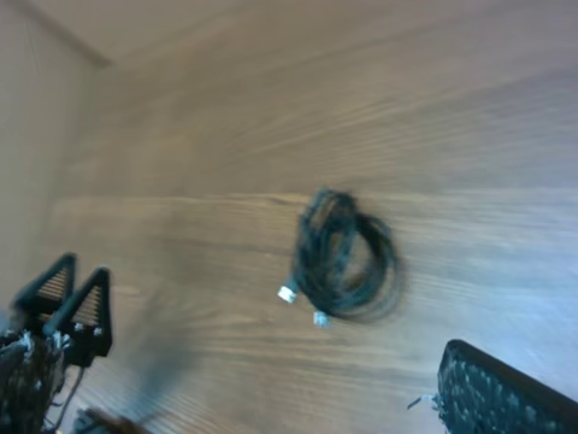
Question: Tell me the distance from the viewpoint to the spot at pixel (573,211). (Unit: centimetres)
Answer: 34.7 cm.

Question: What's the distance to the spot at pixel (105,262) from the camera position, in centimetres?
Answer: The depth is 70.3 cm.

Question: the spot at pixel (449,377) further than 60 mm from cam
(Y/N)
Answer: Y

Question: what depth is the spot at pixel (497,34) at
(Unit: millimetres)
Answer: 432 mm.

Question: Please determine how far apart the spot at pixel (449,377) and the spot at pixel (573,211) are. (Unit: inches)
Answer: Looks like 12.7 in.

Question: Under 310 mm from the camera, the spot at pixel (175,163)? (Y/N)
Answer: N

